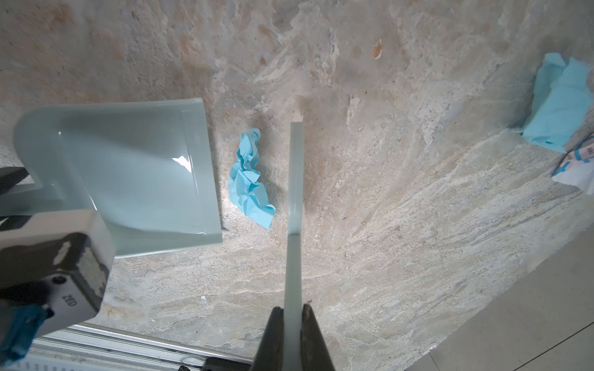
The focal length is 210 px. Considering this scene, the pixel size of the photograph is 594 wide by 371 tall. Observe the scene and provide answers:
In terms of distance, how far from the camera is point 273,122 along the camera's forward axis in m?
0.177

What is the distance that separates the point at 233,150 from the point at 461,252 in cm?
29.3

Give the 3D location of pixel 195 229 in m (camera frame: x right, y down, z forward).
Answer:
(-0.096, 0.028, 0.221)

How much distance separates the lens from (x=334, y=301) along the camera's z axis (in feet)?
0.934

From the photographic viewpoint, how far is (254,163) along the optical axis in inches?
7.09

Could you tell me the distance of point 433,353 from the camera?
1.348 ft

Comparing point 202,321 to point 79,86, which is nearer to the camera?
point 79,86

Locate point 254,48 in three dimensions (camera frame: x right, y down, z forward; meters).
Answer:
(-0.024, -0.105, 0.153)

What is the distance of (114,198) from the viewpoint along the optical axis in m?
0.195

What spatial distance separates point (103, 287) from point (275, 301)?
20.9 cm

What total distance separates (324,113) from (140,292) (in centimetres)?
28.4

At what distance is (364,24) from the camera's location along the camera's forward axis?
15.1cm

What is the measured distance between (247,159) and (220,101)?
0.048 metres

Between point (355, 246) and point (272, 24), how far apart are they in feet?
0.699

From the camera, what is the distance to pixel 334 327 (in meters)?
0.310

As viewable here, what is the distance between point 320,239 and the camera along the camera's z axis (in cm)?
23.6

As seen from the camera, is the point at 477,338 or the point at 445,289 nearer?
the point at 445,289

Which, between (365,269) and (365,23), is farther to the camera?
(365,269)

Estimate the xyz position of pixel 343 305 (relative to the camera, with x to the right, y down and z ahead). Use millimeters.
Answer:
(80, 136, 289)

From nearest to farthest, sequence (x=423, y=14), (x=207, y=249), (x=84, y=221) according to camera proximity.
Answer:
(x=84, y=221)
(x=423, y=14)
(x=207, y=249)

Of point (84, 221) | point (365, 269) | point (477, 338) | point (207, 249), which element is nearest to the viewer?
point (84, 221)

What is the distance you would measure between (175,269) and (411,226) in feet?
0.903

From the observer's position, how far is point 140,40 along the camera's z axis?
148mm
